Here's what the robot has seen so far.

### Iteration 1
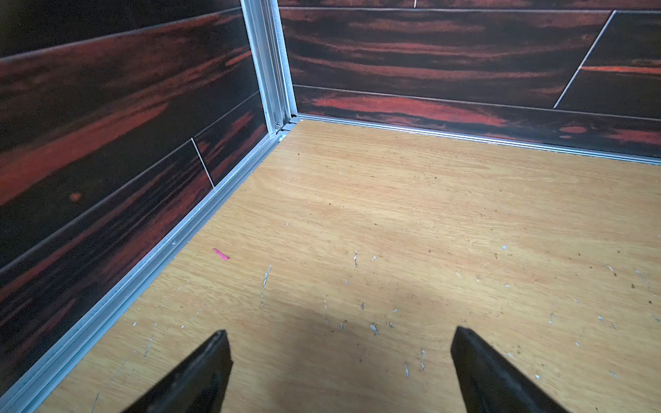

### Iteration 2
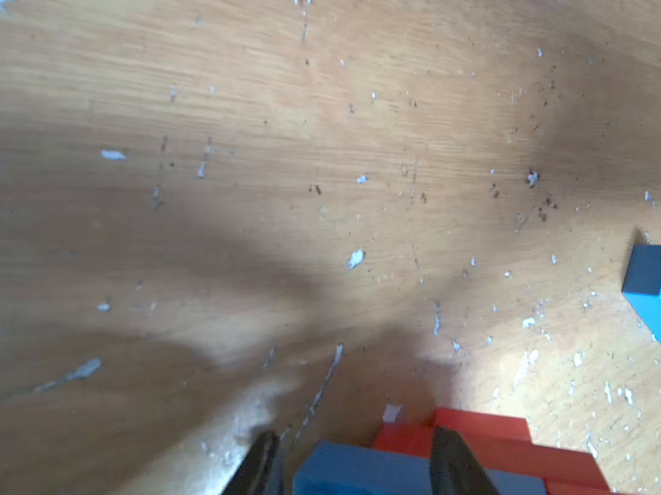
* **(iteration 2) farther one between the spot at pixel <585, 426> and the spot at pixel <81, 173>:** the spot at pixel <585, 426>
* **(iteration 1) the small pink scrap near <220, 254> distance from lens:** 237 mm
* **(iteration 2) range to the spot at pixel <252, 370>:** 118 mm
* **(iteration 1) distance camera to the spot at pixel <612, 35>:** 276 mm
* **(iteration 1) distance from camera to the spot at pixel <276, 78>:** 418 mm
